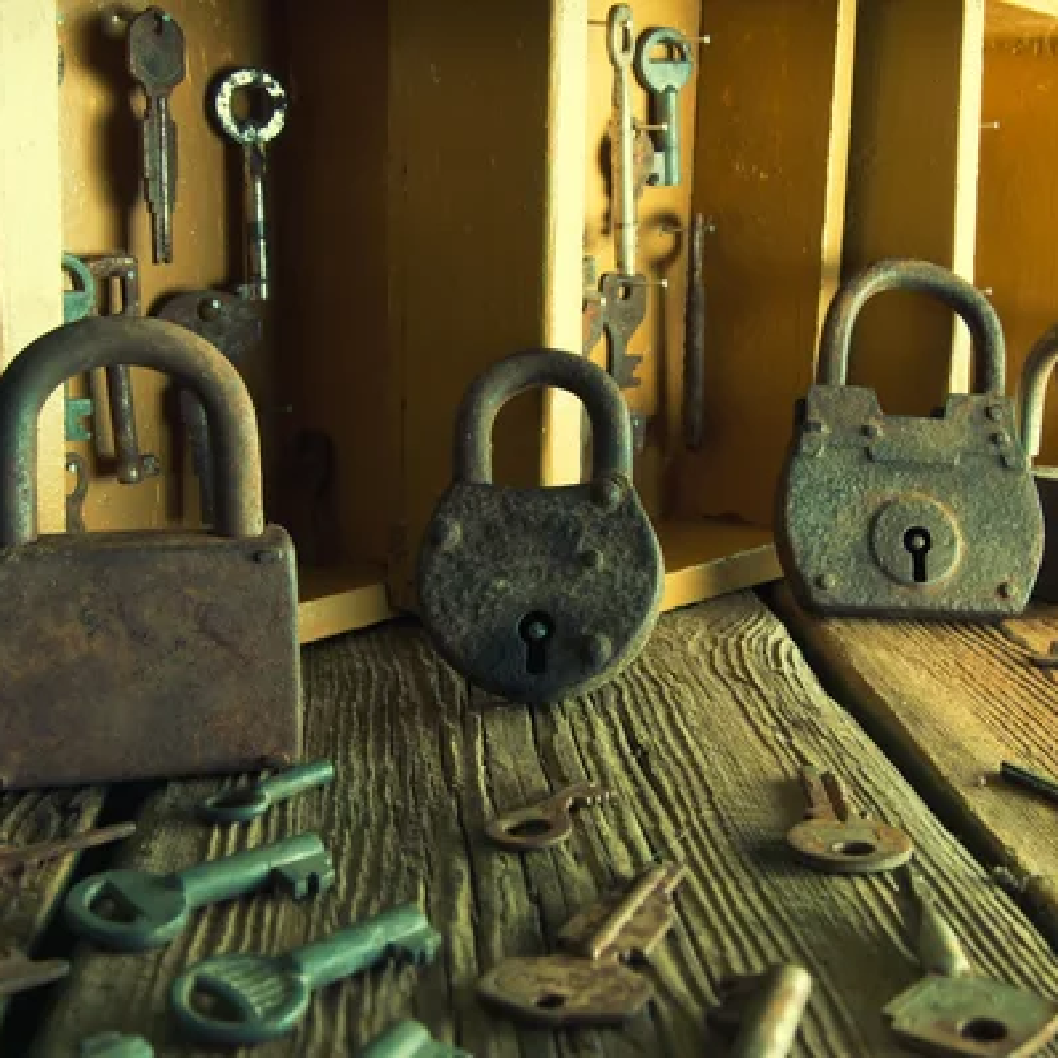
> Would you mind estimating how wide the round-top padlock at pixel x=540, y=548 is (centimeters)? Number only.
5.9
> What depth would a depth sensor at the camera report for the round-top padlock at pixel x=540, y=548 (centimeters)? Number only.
65.3
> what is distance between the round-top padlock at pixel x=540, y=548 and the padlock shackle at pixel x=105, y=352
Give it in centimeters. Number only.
12.7
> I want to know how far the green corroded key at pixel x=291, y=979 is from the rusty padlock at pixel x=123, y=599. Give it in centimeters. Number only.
12.3
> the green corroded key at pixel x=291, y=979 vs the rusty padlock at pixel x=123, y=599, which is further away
rusty padlock
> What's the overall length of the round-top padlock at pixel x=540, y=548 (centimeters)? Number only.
8.7
